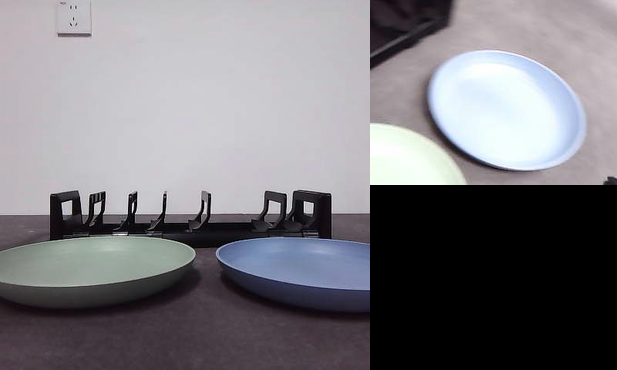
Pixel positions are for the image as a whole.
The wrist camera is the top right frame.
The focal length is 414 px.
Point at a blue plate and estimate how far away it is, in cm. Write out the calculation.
Location: (505, 108)
Edge pixels: (427, 88), (584, 133)
Span in the image = sqrt((584 - 427)^2 + (133 - 88)^2) = 163 px
Actual span: about 21.0 cm
Distance = focal length * actual span / span in the image = 414 * 21.0 / 163 = 53.3 cm
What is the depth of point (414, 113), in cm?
51.4
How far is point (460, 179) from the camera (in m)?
0.435
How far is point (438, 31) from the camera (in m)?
0.629
